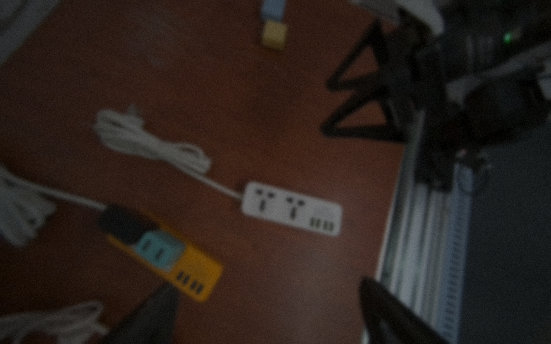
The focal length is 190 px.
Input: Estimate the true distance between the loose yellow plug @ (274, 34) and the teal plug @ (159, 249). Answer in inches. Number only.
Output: 15.4
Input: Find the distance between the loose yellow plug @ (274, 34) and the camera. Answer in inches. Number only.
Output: 14.7
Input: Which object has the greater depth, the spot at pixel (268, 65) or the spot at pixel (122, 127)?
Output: spot at pixel (268, 65)
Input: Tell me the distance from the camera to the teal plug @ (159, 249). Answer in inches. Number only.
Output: 9.0
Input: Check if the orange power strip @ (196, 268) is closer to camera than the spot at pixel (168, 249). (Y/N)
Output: N
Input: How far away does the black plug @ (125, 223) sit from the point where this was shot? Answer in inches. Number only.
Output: 8.9
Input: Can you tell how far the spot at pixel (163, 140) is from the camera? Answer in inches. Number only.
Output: 12.8
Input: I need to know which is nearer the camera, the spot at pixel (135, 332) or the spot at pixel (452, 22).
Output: spot at pixel (135, 332)
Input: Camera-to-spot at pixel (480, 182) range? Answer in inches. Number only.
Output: 15.3
